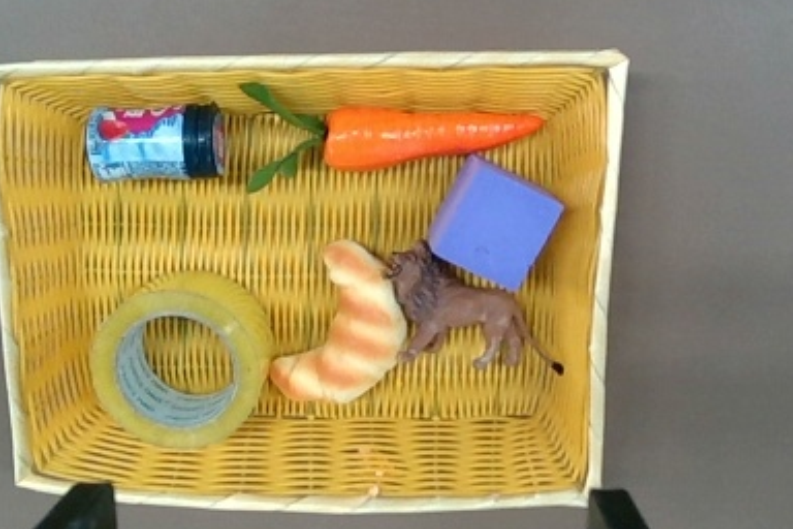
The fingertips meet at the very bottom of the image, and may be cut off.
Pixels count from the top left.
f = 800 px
Left or right of the claw is the purple block?
[1] left
[2] right
-> 2
How far is the yellow basket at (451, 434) from my fingertips?
[1] 0.287 m
[2] 0.202 m
[3] 0.583 m
[4] 0.409 m
-> 4
How far past the fingertips, in the pointing direction, is the tape?
[1] 0.383 m
[2] 0.261 m
-> 1
The tape is on the left or the right of the end effector?
[1] right
[2] left
-> 2
how far up or down should you move the gripper, in its own frame, to line up on the purple block?
-> up by 0.014 m
remaining end effector advance to the purple block?
[1] 1.493 m
[2] 0.153 m
[3] 0.699 m
[4] 0.328 m
-> 4
